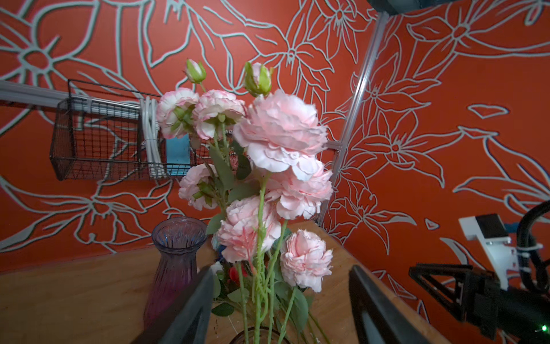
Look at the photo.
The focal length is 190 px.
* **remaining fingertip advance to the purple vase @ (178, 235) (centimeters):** 23.0
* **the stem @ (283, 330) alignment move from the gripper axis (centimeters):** 0.7 right, 20.2 down
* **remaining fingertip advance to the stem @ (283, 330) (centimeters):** 7.2
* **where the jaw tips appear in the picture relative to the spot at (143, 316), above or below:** above
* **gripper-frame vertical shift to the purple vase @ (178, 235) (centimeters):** 20.5 down
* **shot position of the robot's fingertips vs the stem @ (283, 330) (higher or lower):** higher
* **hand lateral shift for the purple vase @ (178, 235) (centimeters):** 20.0 left
